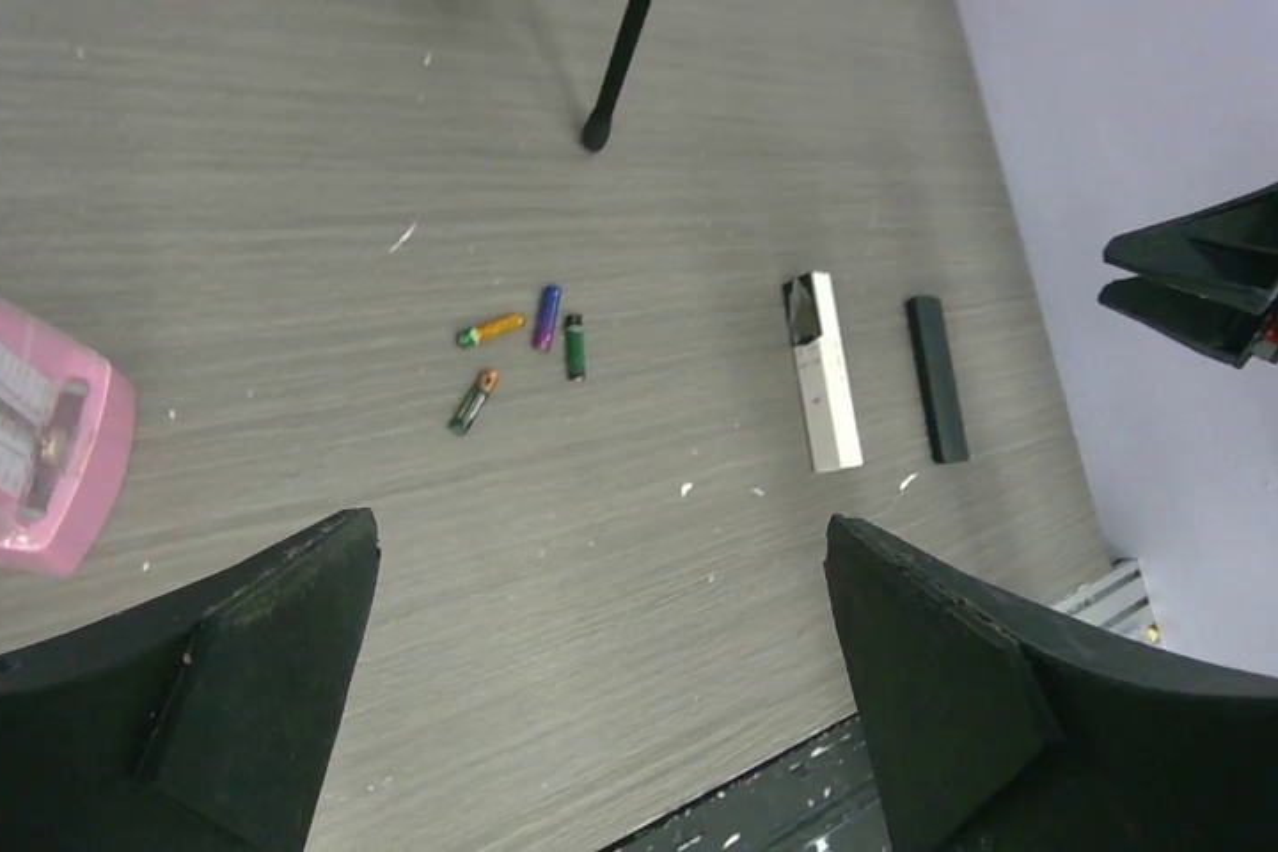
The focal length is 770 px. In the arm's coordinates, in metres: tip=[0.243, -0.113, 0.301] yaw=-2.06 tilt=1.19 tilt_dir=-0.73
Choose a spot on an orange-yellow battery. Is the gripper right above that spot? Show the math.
Orange-yellow battery: pixel (504, 323)
Going straight down, the gripper lands at: (316, 586)
Gap right in the image ≈ 0.093 m
Gap up in the image ≈ 0.159 m
Image right, in the arm's axes = (cos(yaw), sin(yaw)) = (cos(-2.06), sin(-2.06)) = (-0.470, -0.883)
Image up, in the arm's axes = (-sin(yaw), cos(yaw)) = (0.883, -0.470)
Move = gap right · image right + gap up · image up = 0.093 · (-0.470, -0.883) + 0.159 · (0.883, -0.470) = (0.097, -0.157) m
New position = tip + move = (0.243, -0.113) + (0.097, -0.157) = (0.340, -0.270) m
Distance to move = √(0.097² + (-0.157)²) = 0.185 m
Lined up (within 0.02 m)? 0.185 ≥ 0.02, so no
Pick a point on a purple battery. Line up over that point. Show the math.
Purple battery: pixel (552, 288)
Going straight down, the gripper lands at: (316, 586)
Gap right in the image ≈ 0.126 m
Gap up in the image ≈ 0.189 m
Image right, in the arm's axes = (cos(yaw), sin(yaw)) = (cos(-2.06), sin(-2.06)) = (-0.470, -0.883)
Image up, in the arm's axes = (-sin(yaw), cos(yaw)) = (0.883, -0.470)
Move = gap right · image right + gap up · image up = 0.126 · (-0.470, -0.883) + 0.189 · (0.883, -0.470) = (0.108, -0.200) m
New position = tip + move = (0.243, -0.113) + (0.108, -0.200) = (0.351, -0.313) m
Distance to move = √(0.108² + (-0.200)²) = 0.227 m
Already lined up (within 0.02 m)? 0.227 ≥ 0.02, so no
